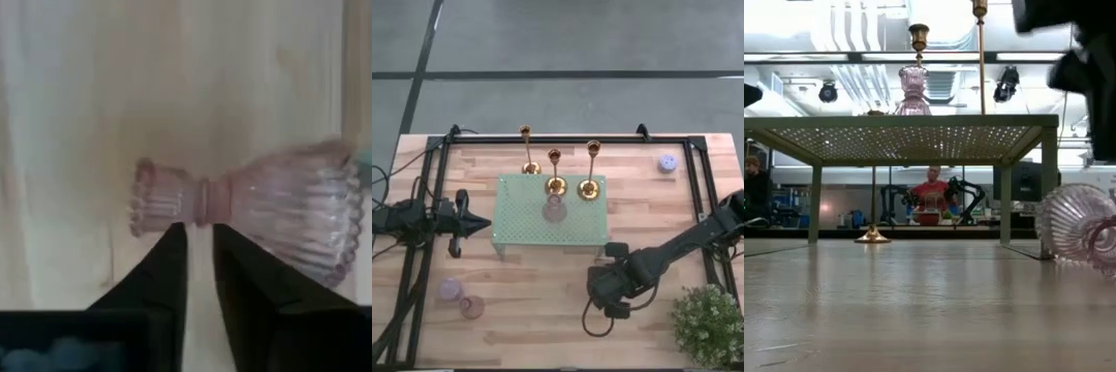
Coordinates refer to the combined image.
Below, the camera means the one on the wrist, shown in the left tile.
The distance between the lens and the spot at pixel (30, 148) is 17 centimetres.
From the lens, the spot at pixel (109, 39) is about 17 centimetres away.
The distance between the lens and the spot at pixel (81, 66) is 17 centimetres.
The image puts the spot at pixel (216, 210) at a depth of 17 centimetres.
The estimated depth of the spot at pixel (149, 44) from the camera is 17 centimetres.
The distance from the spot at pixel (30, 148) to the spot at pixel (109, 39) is 7 centimetres.
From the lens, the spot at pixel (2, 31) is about 16 centimetres away.
